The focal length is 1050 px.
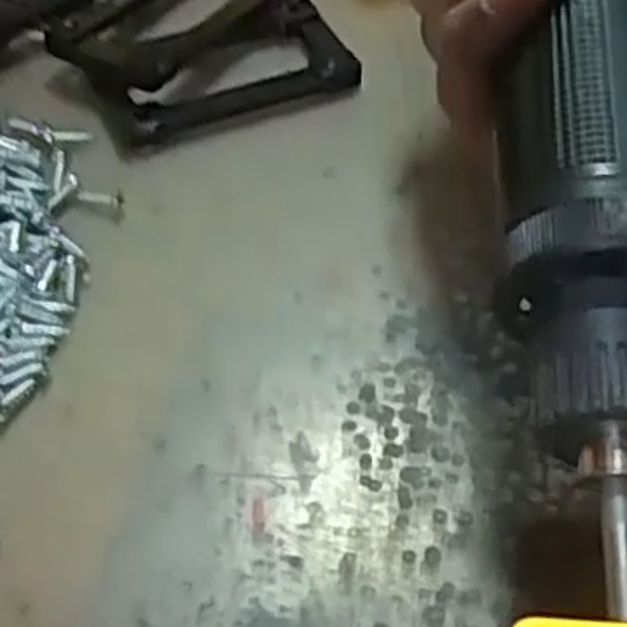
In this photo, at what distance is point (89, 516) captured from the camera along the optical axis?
230 millimetres

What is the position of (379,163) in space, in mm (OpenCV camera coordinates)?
(19, -43, 309)

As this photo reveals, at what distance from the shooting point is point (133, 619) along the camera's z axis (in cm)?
21.1

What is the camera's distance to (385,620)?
0.684 feet

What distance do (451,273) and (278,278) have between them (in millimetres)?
45

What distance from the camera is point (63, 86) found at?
1.079ft

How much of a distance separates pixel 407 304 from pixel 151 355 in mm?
65

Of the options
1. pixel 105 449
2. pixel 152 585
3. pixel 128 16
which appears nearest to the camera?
pixel 152 585

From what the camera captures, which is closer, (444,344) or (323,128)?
(444,344)

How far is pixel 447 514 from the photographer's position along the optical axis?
8.84 inches

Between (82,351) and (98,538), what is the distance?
0.175 ft

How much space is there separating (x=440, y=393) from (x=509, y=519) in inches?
1.42

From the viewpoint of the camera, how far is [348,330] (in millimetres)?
262

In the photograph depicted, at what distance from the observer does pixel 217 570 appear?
0.217 m

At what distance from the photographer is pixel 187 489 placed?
0.761 ft

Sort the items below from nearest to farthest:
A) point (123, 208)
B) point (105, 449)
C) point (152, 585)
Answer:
point (152, 585) < point (105, 449) < point (123, 208)

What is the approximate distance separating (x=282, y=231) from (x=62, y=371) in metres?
0.072

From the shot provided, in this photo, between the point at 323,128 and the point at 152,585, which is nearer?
the point at 152,585

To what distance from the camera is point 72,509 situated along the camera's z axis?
0.232 meters

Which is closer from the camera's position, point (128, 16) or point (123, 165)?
point (123, 165)

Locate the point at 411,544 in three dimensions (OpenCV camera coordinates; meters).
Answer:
(0.021, 0.049, 0.221)

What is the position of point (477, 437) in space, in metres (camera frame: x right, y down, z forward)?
(0.038, 0.028, 0.238)
